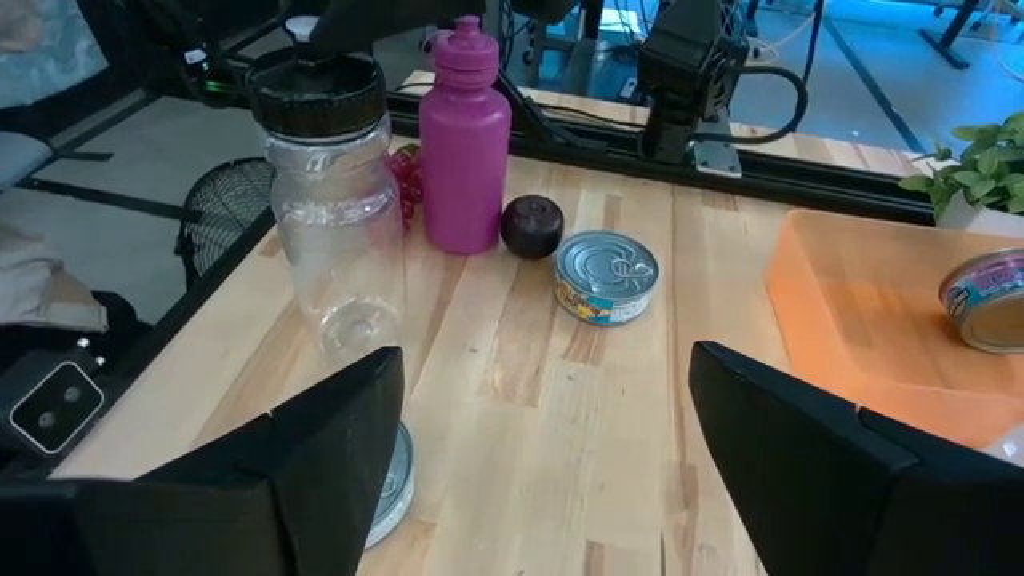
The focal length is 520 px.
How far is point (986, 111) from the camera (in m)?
2.901
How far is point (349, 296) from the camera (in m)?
0.330
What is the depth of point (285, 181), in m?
0.273
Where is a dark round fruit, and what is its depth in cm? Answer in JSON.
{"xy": [532, 218], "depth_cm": 44.9}
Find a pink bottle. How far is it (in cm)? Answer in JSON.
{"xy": [464, 109], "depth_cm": 38.7}
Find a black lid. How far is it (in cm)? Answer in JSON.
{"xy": [317, 96], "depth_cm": 24.1}
